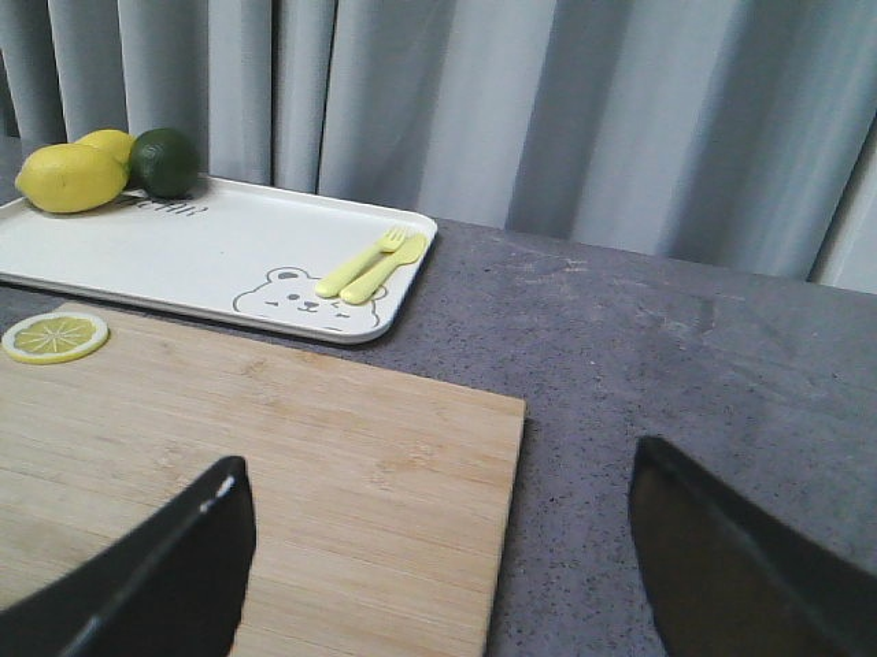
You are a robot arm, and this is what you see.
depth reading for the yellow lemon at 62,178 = 60.7 centimetres.
